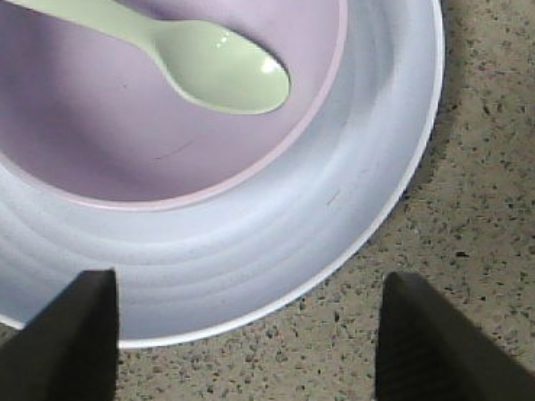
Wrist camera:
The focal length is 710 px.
Is the gripper going to be short of the scoop even after moving 10 cm in the direction it points?
yes
In the direction the gripper is pointing, how far off is the plate located at (203, 268)?
approx. 11.3 cm
For alignment with the scoop, what lateral step should the arm take?
1.1 cm to the left
With respect to the gripper, is the plate located at (203, 268) located on the left or on the right?
left
